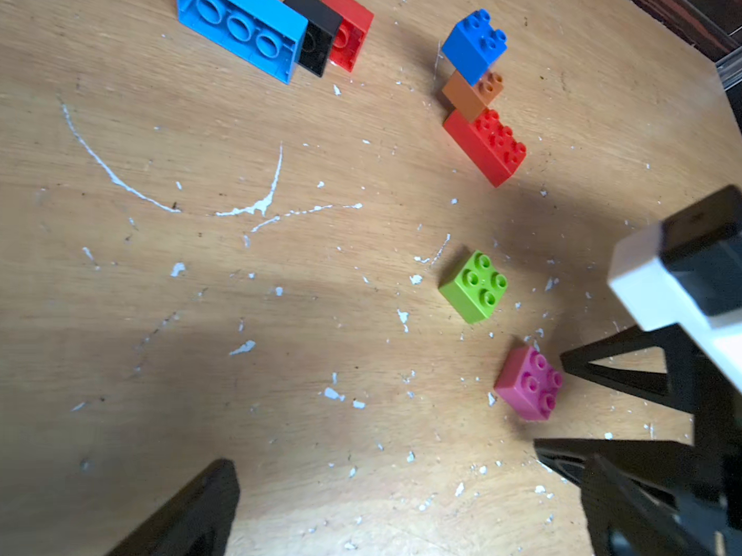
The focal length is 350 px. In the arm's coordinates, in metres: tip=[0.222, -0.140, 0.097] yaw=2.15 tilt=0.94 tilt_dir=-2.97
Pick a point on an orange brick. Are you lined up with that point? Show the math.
Orange brick: at (471, 98)
Where the gripper would land if it went straight down: (309, 450)
Offset right in the picture: about 0.085 m
Offset up in the picture: about 0.212 m
Picture right, in the arm's axes = (cos(yaw), sin(yaw)) = (cos(2.15), sin(2.15)) = (-0.547, 0.837)
Picture up, in the arm's axes = (-sin(yaw), cos(yaw)) = (-0.837, -0.547)
Move = offset right * picture right + offset up * picture up = 0.085 * (-0.547, 0.837) + 0.212 * (-0.837, -0.547) = (-0.224, -0.045) m
Goal = tip + move = (0.222, -0.140) + (-0.224, -0.045) = (-0.002, -0.185) m
Distance to move = sqrt((-0.224)^2 + (-0.045)^2) = 0.228 m
Lined up (within 0.02 m)? 0.228 >= 0.02, so no
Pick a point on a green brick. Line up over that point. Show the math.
Green brick: at (474, 289)
Where the gripper would land if it went straight down: (309, 450)
Offset right in the picture: about 0.092 m
Offset up in the picture: about 0.086 m
Picture right, in the arm's axes = (cos(yaw), sin(yaw)) = (cos(2.15), sin(2.15)) = (-0.547, 0.837)
Picture up, in the arm's axes = (-sin(yaw), cos(yaw)) = (-0.837, -0.547)
Move = offset right * picture right + offset up * picture up = 0.092 * (-0.547, 0.837) + 0.086 * (-0.837, -0.547) = (-0.122, 0.030) m
Goal = tip + move = (0.222, -0.140) + (-0.122, 0.030) = (0.100, -0.110) m
Distance to move = sqrt((-0.122)^2 + 0.030^2) = 0.126 m
Lined up already (within 0.02 m)? 0.126 >= 0.02, so no
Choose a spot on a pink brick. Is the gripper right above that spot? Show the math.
Pink brick: at (531, 381)
Where the gripper would land if it went straight down: (309, 450)
Offset right in the picture: about 0.130 m
Offset up in the picture: about 0.034 m
Picture right, in the arm's axes = (cos(yaw), sin(yaw)) = (cos(2.15), sin(2.15)) = (-0.547, 0.837)
Picture up, in the arm's axes = (-sin(yaw), cos(yaw)) = (-0.837, -0.547)
Move = offset right * picture right + offset up * picture up = 0.130 * (-0.547, 0.837) + 0.034 * (-0.837, -0.547) = (-0.100, 0.090) m
Goal = tip + move = (0.222, -0.140) + (-0.100, 0.090) = (0.122, -0.050) m
Distance to move = sqrt((-0.100)^2 + 0.090^2) = 0.135 m
Lined up (within 0.02 m)? 0.135 >= 0.02, so no
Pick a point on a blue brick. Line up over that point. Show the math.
Blue brick: at (226, 7)
Where the gripper would land if it went straight down: (309, 450)
Offset right in the picture: about -0.072 m
Offset up in the picture: about 0.212 m
Picture right, in the arm's axes = (cos(yaw), sin(yaw)) = (cos(2.15), sin(2.15)) = (-0.547, 0.837)
Picture up, in the arm's axes = (-sin(yaw), cos(yaw)) = (-0.837, -0.547)
Move = offset right * picture right + offset up * picture up = -0.072 * (-0.547, 0.837) + 0.212 * (-0.837, -0.547) = (-0.138, -0.176) m
Goal = tip + move = (0.222, -0.140) + (-0.138, -0.176) = (0.084, -0.316) m
Distance to move = sqrt((-0.138)^2 + (-0.176)^2) = 0.224 m
Lined up already (within 0.02 m)? 0.224 >= 0.02, so no
